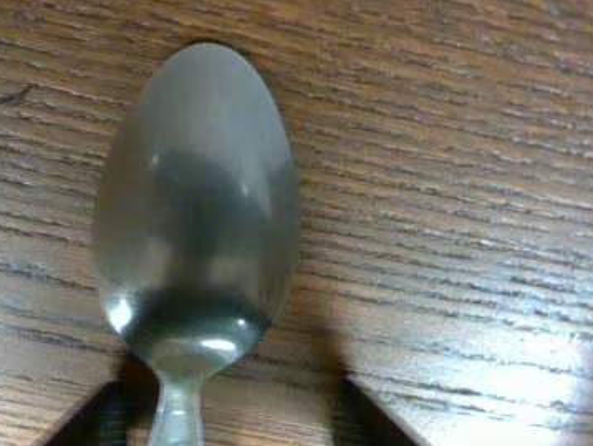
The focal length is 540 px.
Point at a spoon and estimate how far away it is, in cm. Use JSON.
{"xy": [196, 199], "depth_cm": 7.5}
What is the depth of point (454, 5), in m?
0.072
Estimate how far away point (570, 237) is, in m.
0.084
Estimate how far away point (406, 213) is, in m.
0.083
